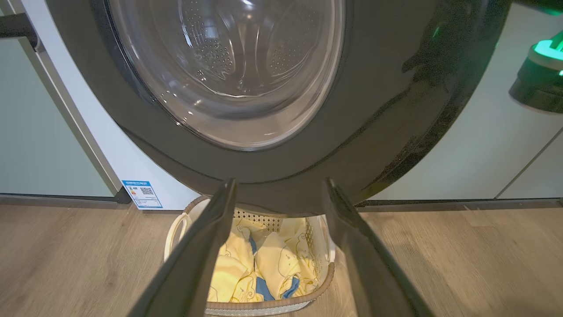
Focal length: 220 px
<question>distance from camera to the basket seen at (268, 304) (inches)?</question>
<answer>13.1</answer>
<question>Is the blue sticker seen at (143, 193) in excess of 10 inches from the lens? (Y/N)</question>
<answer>Y</answer>
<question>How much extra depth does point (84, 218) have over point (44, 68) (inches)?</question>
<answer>10.6</answer>
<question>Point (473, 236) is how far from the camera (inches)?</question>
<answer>24.2</answer>
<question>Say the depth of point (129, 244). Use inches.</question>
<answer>21.9</answer>
